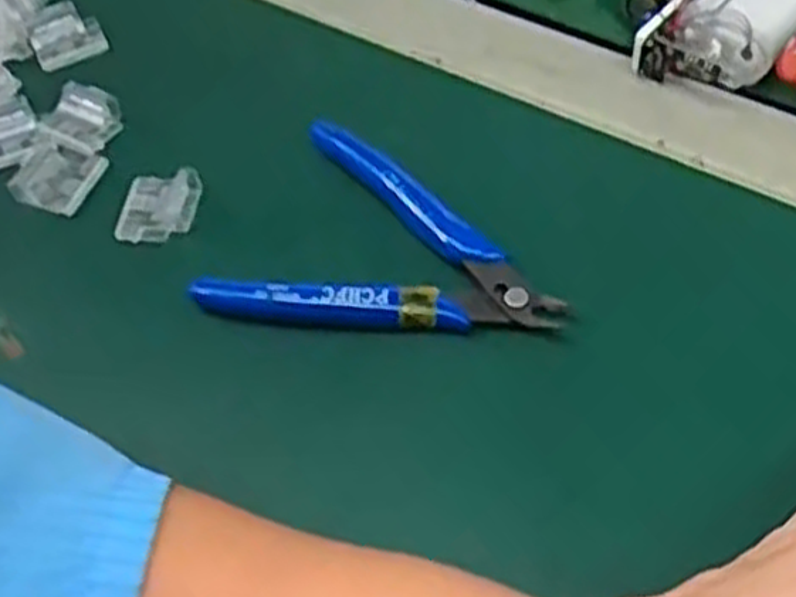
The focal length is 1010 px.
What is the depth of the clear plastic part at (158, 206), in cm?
37.5
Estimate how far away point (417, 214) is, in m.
0.339
